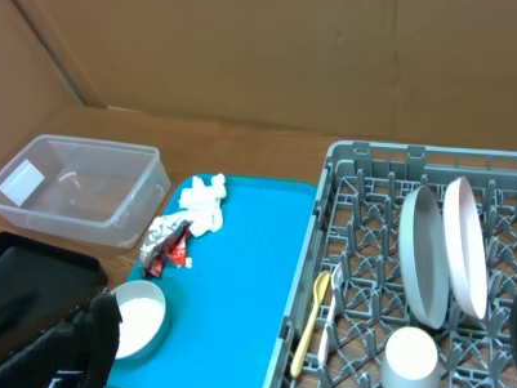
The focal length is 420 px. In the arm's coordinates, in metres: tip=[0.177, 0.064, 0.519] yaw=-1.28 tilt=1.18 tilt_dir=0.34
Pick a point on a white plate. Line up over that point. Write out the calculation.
White plate: at (462, 262)
Where the gripper would land: below the image
Error right in the image ~ 0.124 m
Error up in the image ~ 0.197 m
Image right, in the arm's axes = (cos(yaw), sin(yaw)) = (cos(-1.28), sin(-1.28)) = (0.287, -0.958)
Image up, in the arm's axes = (-sin(yaw), cos(yaw)) = (0.958, 0.287)
Move = error right * image right + error up * image up = 0.124 * (0.287, -0.958) + 0.197 * (0.958, 0.287) = (0.224, -0.062) m
Target = tip + move = (0.177, 0.064) + (0.224, -0.062) = (0.401, 0.002) m
Length of the move = sqrt(0.224**2 + (-0.062)**2) = 0.232 m
Lined up before the move (within 0.02 m)? 0.232 >= 0.02, so no
